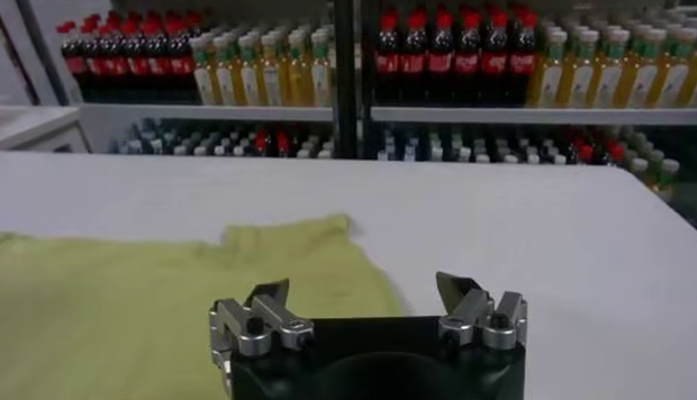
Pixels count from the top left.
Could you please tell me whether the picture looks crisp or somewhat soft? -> The picture looks somewhat soft, with little fine detail.
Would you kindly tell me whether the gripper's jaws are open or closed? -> The gripper's jaws are open.
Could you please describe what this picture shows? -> A robot gripper faces a white table with a yellow-green piece of fabric on it, with shelves of bottled drinks in the background.
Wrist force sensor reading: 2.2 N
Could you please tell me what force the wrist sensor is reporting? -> The wrist force sensor is reporting 2.2 N.
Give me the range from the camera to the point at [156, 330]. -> 339 millimeters
